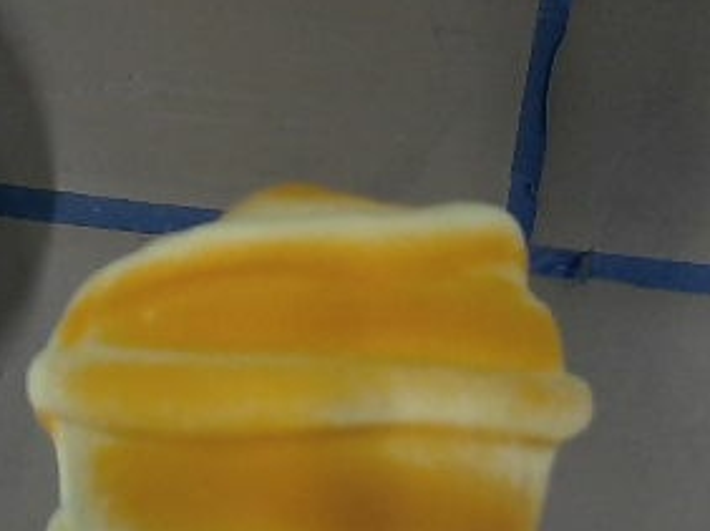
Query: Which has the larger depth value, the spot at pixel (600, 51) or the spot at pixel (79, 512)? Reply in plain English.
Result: Out of the spot at pixel (600, 51) and the spot at pixel (79, 512), the one further from the camera is the spot at pixel (600, 51).
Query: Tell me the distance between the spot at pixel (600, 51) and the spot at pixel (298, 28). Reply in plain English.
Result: distance from the spot at pixel (600, 51) to the spot at pixel (298, 28) is roughly 3.8 inches
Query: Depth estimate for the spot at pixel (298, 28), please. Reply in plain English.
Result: The spot at pixel (298, 28) is at a depth of 14.3 inches.
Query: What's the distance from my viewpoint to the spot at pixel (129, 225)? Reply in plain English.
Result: The distance between the lens and the spot at pixel (129, 225) is 14.3 inches.
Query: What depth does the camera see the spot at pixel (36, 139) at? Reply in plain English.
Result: In camera coordinates, the spot at pixel (36, 139) has a depth of 14.0 inches.
